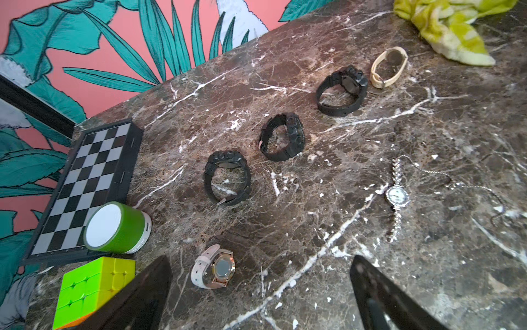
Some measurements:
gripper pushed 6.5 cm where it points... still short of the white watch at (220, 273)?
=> yes
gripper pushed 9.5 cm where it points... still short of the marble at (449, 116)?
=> yes
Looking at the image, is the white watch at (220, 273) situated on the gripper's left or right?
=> It's left for the white watch at (220, 273).
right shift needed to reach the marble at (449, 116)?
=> yes
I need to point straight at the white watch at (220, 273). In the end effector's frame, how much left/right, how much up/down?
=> Go 5.0 cm left and 14.5 cm down.
